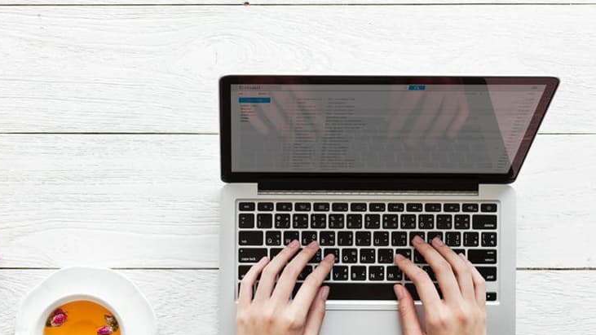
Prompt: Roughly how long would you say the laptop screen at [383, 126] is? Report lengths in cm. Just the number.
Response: 30.4

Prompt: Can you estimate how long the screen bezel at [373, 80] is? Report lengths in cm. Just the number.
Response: 29.9

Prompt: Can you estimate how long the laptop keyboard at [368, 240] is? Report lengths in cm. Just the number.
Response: 26.8

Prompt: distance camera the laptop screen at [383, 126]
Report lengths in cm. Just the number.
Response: 85.7

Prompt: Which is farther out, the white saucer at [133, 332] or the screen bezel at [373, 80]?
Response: white saucer

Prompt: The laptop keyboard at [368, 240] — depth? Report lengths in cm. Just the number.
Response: 93.5

